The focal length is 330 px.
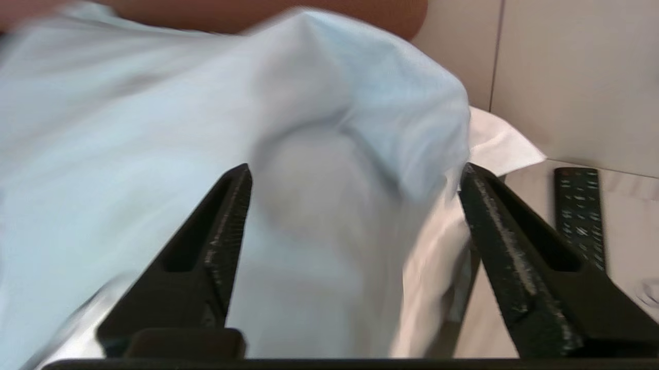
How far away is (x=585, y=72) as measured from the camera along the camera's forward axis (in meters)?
0.33

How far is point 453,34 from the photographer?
0.36 metres

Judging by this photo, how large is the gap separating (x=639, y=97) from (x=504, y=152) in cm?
13.1

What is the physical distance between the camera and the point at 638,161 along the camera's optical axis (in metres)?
0.39

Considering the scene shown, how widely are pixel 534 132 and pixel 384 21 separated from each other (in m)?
0.25

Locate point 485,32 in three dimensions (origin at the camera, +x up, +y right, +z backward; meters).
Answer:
(0.162, 0.163, -0.345)

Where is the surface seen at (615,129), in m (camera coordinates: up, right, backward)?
(0.066, 0.325, -0.373)

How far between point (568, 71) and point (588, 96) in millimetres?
42

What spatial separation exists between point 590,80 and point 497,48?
3.86 inches

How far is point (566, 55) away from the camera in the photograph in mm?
328

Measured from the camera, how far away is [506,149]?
0.39 metres

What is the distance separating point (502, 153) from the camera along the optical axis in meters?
0.40

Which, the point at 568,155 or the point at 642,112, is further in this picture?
the point at 568,155

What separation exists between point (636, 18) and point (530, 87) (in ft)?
0.35

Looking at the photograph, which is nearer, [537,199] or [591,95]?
[591,95]

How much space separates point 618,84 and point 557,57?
6.4cm

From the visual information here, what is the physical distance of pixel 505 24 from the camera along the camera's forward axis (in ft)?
1.08

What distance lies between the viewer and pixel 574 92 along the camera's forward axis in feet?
1.18

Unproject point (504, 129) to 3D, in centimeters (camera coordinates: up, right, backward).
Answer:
(6.8, 20.6, -39.1)

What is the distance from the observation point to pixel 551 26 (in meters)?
0.31
